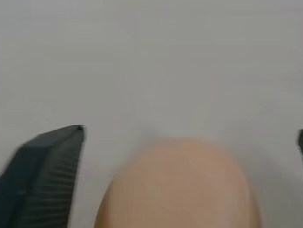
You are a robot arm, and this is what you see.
Question: How far is the spot at pixel 54,176 from where the picture was taken?
Answer: 78 millimeters

Question: Checking: how far is the spot at pixel 158,179 from my camera right now?
Answer: 79 millimeters

Question: Next, the distance between the spot at pixel 214,210 and the spot at pixel 172,144.
Answer: 21 millimeters

